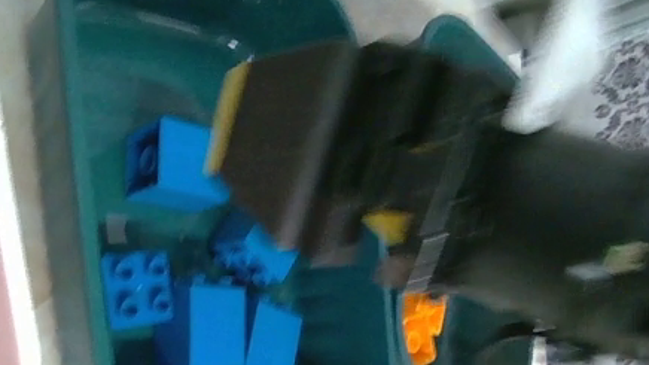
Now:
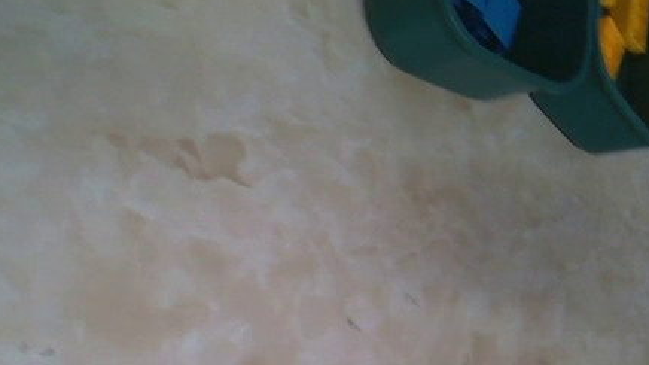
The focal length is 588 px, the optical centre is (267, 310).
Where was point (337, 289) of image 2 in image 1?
out of view
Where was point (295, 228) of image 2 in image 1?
out of view
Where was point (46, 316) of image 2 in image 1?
out of view
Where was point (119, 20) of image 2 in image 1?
out of view
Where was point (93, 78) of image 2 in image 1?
out of view
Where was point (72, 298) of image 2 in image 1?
out of view
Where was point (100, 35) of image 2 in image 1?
out of view
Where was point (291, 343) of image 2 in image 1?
out of view
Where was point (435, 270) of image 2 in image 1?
out of view
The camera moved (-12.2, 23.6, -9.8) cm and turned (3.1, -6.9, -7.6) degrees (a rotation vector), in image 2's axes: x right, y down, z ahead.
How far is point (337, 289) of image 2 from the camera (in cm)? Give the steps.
Match in image 1: out of view, so can't triangulate
Estimated depth ≈ 34.8 cm
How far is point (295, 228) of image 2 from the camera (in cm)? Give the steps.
Match in image 1: out of view, so can't triangulate
Estimated depth ≈ 33.1 cm
